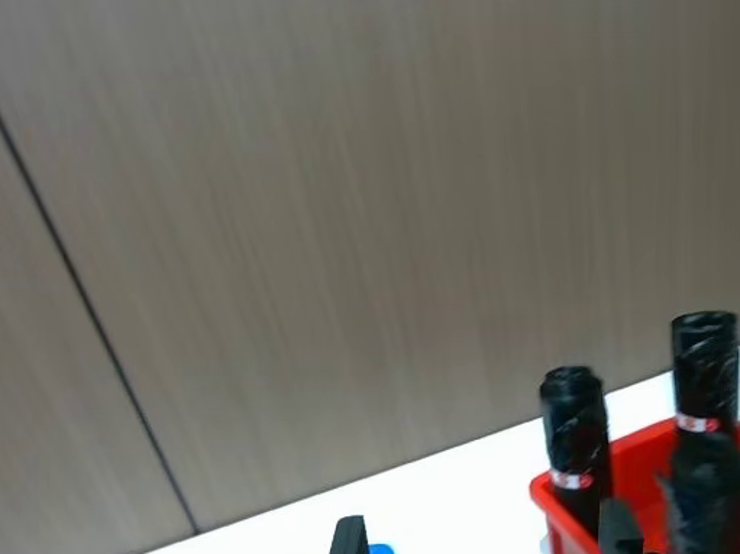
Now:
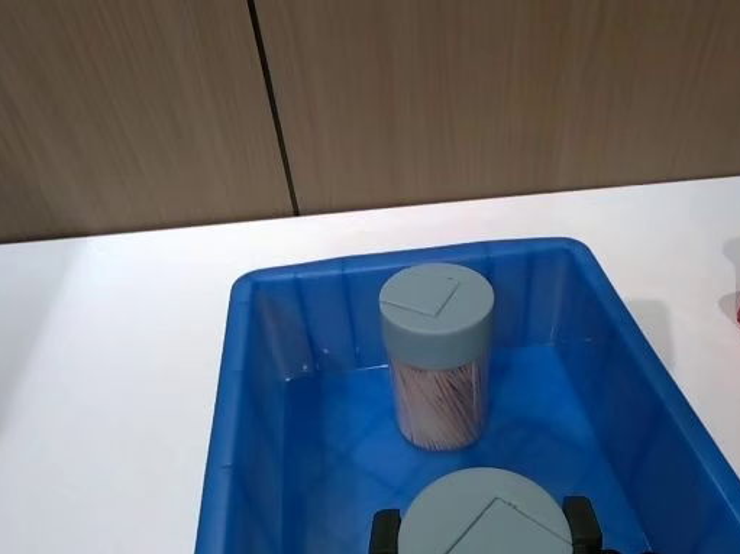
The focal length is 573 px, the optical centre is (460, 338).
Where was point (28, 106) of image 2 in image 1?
out of view
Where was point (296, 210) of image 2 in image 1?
[195, 529]
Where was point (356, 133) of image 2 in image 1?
[235, 461]
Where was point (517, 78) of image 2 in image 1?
[355, 391]
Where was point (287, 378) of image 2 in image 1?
out of view
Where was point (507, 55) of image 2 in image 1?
[341, 379]
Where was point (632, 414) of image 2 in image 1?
out of view
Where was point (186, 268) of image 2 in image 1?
out of view
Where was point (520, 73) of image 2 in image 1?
[356, 387]
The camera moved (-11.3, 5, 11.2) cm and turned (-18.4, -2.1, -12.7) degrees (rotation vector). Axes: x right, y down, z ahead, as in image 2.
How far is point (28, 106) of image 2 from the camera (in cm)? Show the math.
Match in image 1: out of view, so can't triangulate
Estimated depth ≈ 36.8 cm
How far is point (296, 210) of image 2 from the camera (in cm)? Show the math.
Match in image 1: (195, 529)
Lens distortion: small
Without the rotation = (195, 529) rotated by (18.4, 2.1, 12.7) degrees = (215, 282)
Shift in x = 215 - 296 = -81 px
Pixels from centre = 215 - 460 = -245 px
Depth = (focal length × move right - pixels from centre × move ahead) / shift = (573 × (-11.3) - (-245) × 11.2) / (-81) = (-6474.9 - (-2744)) / (-81) = -3730.9 / (-81) = 46.1 cm
